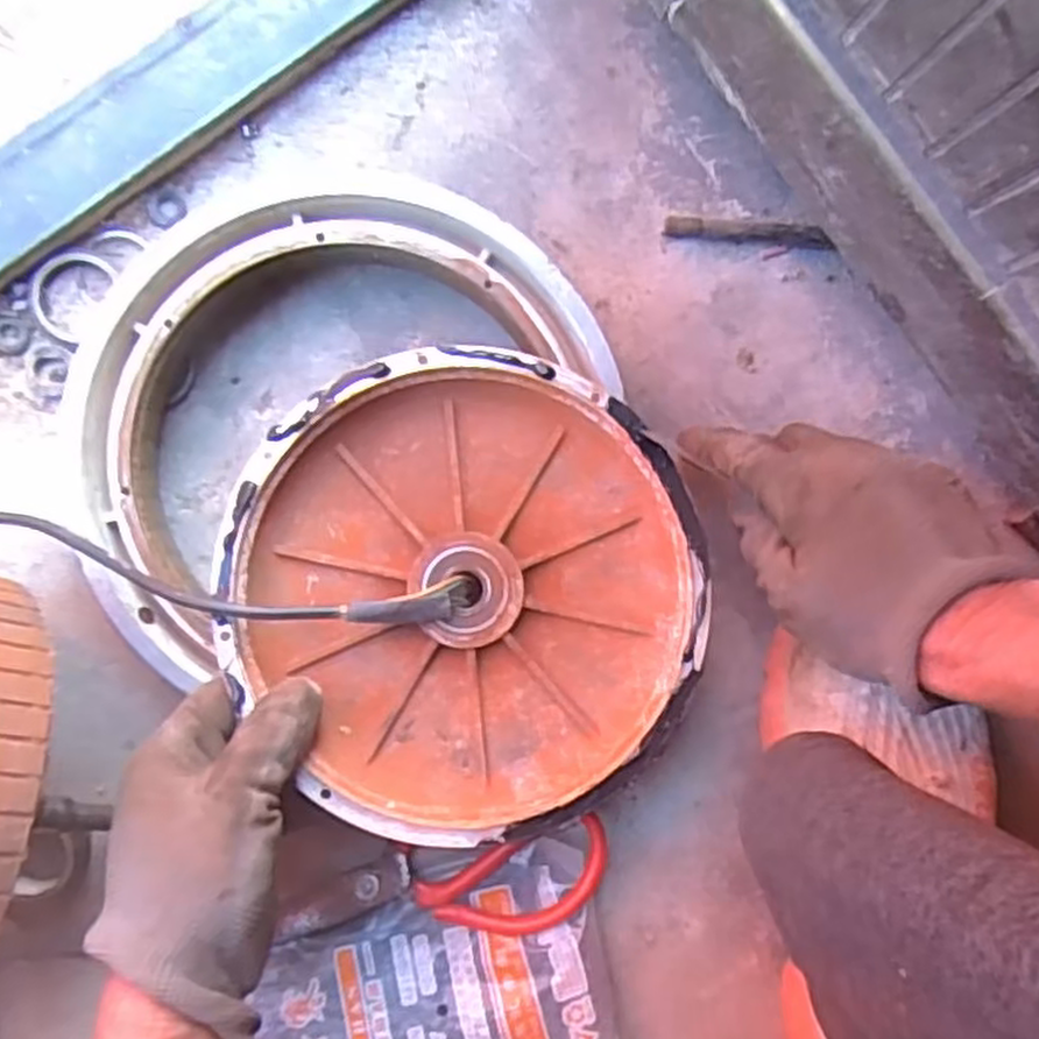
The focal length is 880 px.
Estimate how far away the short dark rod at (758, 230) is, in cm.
46.3
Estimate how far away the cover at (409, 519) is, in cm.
39.9
